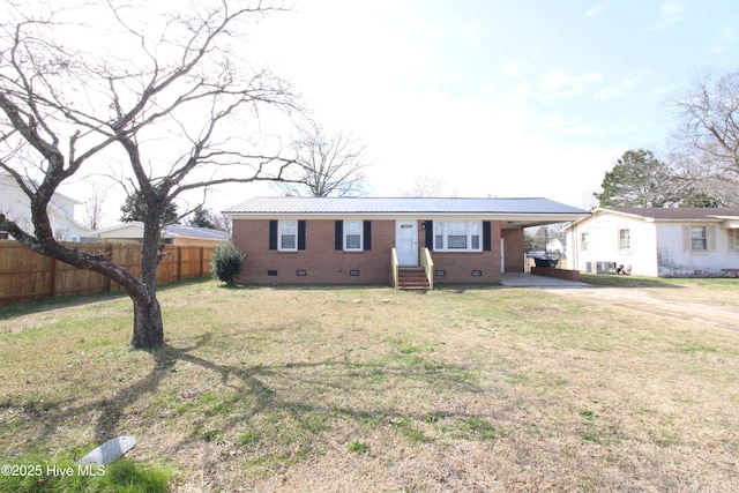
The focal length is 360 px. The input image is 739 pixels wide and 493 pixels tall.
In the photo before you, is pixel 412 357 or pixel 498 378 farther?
pixel 412 357

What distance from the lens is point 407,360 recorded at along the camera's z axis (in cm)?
488

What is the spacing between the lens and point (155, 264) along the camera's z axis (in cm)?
575

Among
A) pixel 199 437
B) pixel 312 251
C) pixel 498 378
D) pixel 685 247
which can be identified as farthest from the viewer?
pixel 685 247

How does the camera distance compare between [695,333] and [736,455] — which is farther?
[695,333]

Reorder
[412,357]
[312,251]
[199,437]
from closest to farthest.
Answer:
1. [199,437]
2. [412,357]
3. [312,251]

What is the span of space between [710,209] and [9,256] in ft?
100

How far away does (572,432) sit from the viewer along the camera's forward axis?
3.02 meters

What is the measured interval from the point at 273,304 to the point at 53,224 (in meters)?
23.7

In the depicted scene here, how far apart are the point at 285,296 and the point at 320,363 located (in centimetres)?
705

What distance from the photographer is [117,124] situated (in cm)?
506

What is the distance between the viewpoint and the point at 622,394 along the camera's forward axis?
3.78 m

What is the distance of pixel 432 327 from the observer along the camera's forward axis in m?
6.96

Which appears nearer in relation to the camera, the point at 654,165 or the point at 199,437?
the point at 199,437

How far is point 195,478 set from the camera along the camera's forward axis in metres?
2.48

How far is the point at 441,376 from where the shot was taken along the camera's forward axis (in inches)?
168

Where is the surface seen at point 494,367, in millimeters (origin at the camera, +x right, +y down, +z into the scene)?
(1598, 1546, 4602)

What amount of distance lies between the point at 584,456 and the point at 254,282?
14.1 meters

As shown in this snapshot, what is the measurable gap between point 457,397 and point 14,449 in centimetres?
377

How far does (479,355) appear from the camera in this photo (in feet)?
16.9

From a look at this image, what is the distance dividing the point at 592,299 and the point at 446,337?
6.67m

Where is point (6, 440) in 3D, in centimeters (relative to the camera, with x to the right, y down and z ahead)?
(-295, 158, 294)

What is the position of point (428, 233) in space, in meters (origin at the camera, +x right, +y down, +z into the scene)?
(2.51, -0.54, 15.25)
